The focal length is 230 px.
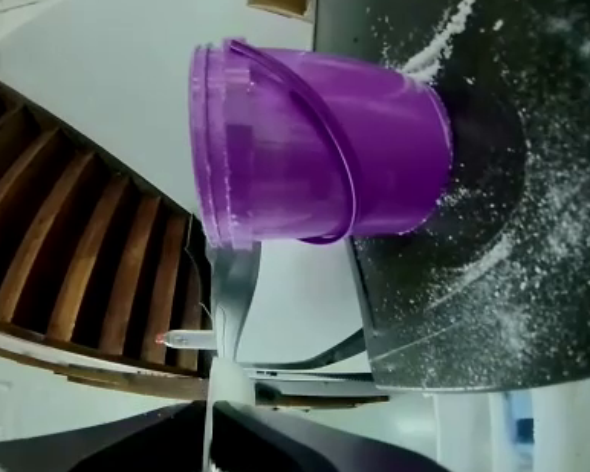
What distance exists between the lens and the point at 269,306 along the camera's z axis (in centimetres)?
43.0

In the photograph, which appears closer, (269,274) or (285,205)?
(285,205)

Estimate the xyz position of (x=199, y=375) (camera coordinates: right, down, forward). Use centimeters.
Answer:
(-56.3, 87.7, 119.7)

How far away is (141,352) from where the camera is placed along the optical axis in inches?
38.72

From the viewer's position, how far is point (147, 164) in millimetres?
1316

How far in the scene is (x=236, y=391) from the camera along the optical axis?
0.104 m

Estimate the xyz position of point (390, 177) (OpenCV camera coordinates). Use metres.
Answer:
(0.062, -0.038, 0.156)

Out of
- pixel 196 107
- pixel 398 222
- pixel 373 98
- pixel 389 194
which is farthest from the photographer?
pixel 398 222

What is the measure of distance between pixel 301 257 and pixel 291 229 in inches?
11.71

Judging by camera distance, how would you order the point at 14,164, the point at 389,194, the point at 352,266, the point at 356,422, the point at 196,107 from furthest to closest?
the point at 356,422
the point at 14,164
the point at 352,266
the point at 389,194
the point at 196,107

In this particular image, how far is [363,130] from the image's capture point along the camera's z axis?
14.0cm

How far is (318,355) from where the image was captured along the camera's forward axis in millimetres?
504

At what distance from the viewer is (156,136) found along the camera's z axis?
1.218 m

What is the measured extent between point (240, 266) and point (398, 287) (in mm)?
305

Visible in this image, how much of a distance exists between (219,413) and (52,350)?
3.655ft

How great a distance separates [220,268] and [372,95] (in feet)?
1.308

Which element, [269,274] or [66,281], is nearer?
[269,274]

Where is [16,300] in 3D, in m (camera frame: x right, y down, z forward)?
(-1.044, 0.189, 0.443)

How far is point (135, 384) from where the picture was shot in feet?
3.397

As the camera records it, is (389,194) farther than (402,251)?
No

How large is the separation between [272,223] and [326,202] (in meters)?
0.036

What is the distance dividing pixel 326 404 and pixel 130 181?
6.321 ft

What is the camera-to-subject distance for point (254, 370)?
1.755ft
